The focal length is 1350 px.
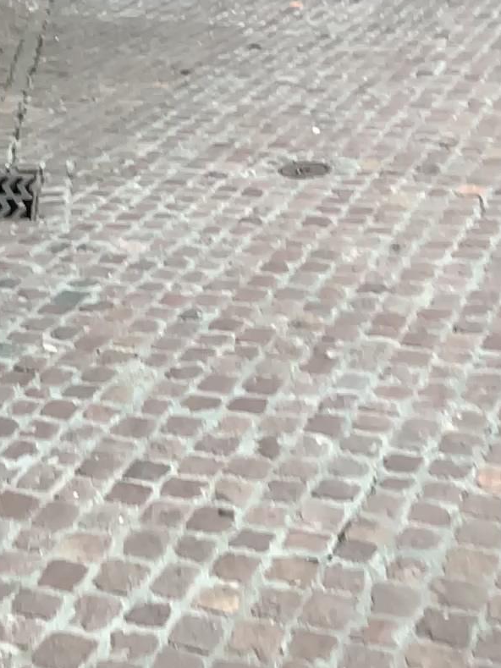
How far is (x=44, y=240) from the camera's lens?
4.27 meters

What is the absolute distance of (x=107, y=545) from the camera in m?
2.70

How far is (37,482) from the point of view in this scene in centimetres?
291

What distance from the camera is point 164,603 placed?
253cm

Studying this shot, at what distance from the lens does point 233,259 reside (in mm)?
4128

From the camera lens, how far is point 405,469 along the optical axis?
117 inches

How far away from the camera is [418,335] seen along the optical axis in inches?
142

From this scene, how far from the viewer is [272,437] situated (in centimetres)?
310

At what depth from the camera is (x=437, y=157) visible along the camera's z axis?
500cm
